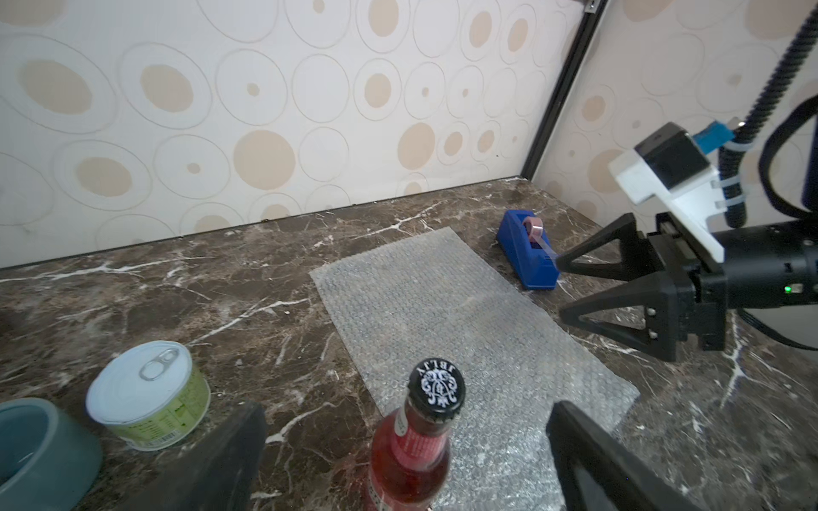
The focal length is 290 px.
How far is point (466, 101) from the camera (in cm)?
68.3
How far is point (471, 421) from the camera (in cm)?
33.4
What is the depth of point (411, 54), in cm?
55.8
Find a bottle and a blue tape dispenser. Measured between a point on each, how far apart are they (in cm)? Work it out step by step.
Bottle: at (411, 446), depth ≈ 15.3 cm
Blue tape dispenser: at (526, 252), depth ≈ 51.2 cm
Difference across the image ≈ 23.4 cm
Depth difference = 51.2 - 15.3 = 35.9 cm
Straight-line distance = sqrt(difference across the image^2 + depth difference^2) = sqrt(23.4^2 + 35.9^2) = 42.9 cm
